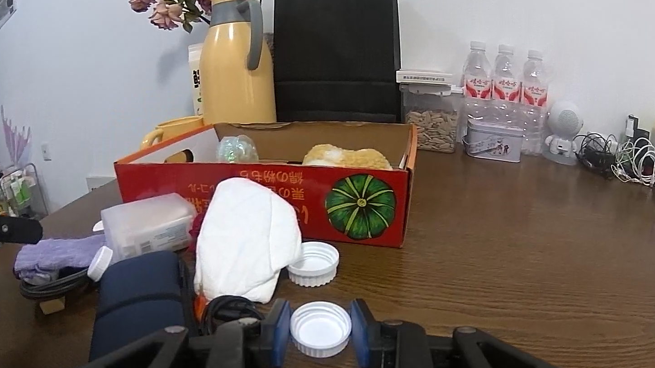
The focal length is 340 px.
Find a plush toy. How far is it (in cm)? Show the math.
Pixel: (328, 155)
Edges: (306, 154), (385, 158)
Span in the image = sqrt((385 - 306)**2 + (158 - 154)**2) = 79 px
Physical span ~ 8.9 cm
Depth = focal length * physical span / span in the image = 340 * 8.9 / 79 = 38.3 cm
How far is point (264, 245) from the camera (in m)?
0.246
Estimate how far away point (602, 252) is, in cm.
26.0
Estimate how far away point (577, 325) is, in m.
0.181
